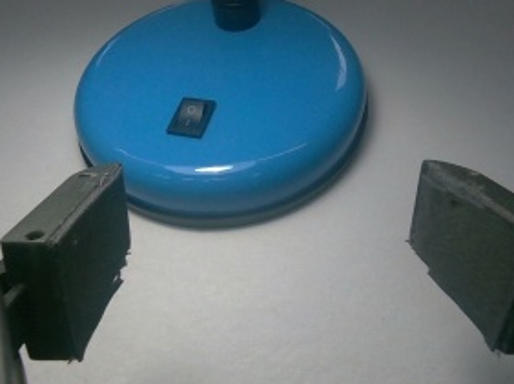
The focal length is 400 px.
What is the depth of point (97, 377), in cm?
13.6
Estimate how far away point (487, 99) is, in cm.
19.8
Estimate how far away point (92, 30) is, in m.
0.258
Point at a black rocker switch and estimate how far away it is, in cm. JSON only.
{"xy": [190, 115], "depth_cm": 16.6}
